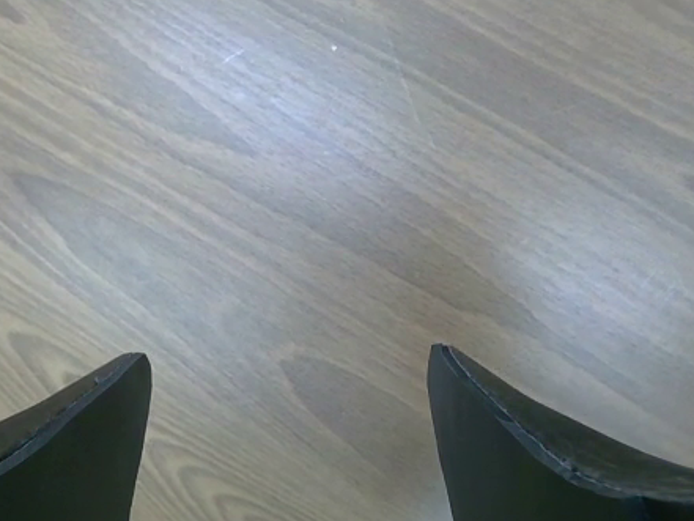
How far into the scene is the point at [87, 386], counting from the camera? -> The depth is 11.4 cm.
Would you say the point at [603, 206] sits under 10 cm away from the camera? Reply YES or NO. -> NO
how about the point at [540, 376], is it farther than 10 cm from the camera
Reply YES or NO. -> YES
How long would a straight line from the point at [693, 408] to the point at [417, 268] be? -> The distance is about 11.1 cm.
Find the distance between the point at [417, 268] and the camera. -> Roughly 24.8 cm from the viewpoint.
